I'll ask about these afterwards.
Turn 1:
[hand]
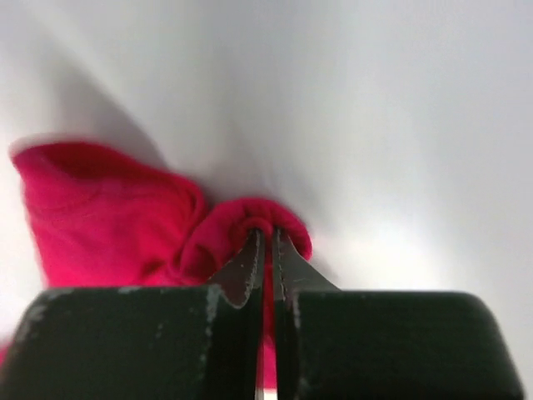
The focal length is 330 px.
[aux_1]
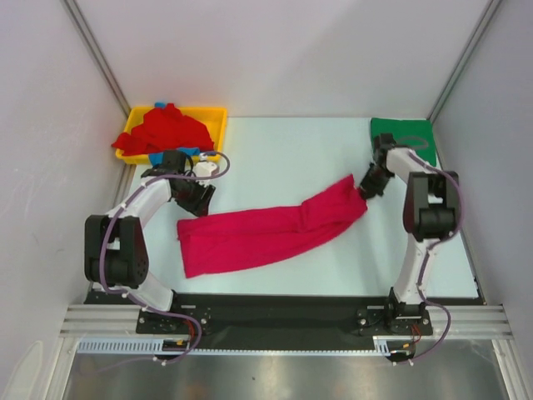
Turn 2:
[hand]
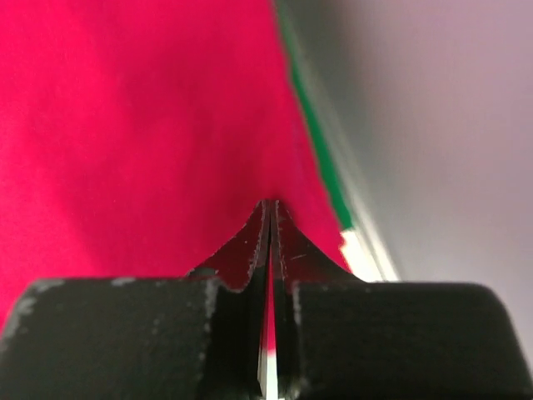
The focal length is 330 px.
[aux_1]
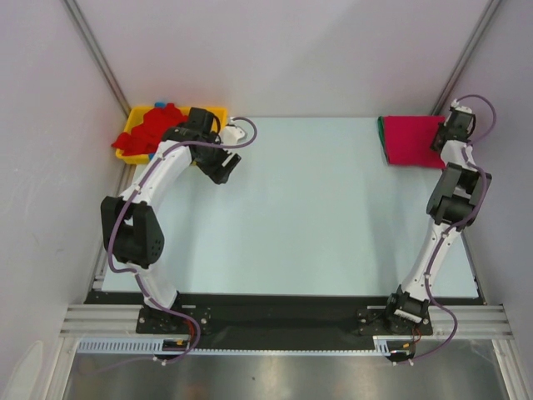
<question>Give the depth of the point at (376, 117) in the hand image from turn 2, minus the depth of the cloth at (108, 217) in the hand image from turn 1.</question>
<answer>3.4 cm</answer>
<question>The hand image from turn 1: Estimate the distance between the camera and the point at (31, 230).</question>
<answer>15.1 cm</answer>
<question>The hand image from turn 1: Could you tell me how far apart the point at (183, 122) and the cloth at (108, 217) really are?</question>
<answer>6.6 cm</answer>
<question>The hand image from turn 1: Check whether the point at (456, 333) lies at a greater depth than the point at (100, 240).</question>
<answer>nope</answer>
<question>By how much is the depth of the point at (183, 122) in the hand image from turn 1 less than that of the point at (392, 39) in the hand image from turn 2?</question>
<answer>6.8 cm</answer>
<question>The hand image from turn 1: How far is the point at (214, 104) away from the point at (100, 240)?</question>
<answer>9.3 cm</answer>
